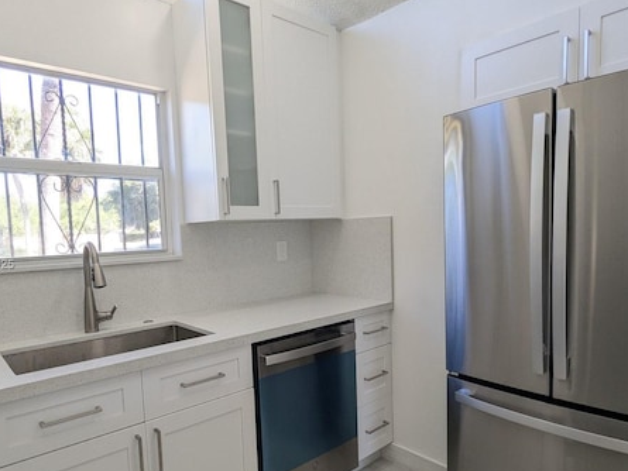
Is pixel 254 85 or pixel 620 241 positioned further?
pixel 254 85

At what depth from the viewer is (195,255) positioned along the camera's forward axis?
229 cm

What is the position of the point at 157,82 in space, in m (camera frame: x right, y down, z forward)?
(-0.78, -0.75, 2.15)

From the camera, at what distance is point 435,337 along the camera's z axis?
7.40ft

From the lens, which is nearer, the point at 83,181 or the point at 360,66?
the point at 83,181

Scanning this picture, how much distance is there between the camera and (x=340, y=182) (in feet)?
8.65

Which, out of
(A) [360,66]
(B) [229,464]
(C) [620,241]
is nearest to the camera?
(C) [620,241]

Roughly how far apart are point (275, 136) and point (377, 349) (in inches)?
50.1

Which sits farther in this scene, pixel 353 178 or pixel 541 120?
pixel 353 178

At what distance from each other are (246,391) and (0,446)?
858 millimetres

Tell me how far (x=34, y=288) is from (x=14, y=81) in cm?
88

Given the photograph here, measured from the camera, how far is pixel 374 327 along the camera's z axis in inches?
92.7

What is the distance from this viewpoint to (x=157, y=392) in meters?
1.47

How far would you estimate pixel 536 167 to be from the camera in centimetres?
157

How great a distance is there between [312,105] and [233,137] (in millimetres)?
581

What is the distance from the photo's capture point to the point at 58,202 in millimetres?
1894

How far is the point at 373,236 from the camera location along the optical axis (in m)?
2.52

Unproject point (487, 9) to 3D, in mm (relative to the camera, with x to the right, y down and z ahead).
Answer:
(767, -1005, 2070)

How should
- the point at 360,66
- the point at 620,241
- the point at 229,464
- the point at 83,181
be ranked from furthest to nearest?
the point at 360,66, the point at 83,181, the point at 229,464, the point at 620,241

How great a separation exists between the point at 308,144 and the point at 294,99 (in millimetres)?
248

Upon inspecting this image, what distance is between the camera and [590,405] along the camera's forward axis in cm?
148

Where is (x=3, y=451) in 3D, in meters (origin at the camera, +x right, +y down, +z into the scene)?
(-0.89, 0.62, 1.15)

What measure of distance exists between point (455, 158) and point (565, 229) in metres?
0.51
